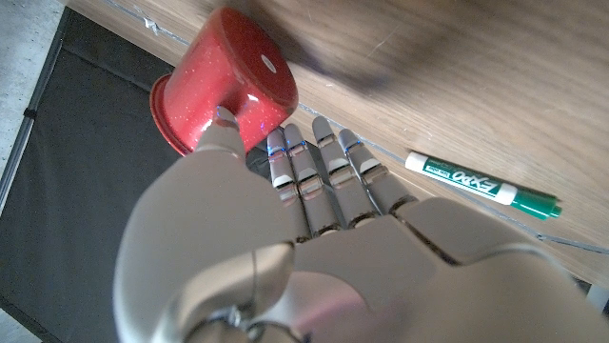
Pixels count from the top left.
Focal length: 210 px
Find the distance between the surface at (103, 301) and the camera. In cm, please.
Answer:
About 62.9 cm
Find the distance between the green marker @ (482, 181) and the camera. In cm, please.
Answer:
About 19.6 cm
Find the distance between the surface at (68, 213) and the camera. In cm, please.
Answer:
About 64.9 cm
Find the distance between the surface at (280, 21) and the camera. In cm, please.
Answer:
About 14.9 cm
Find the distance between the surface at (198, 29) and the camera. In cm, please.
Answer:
About 24.2 cm
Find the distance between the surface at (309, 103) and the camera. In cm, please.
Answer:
About 27.4 cm
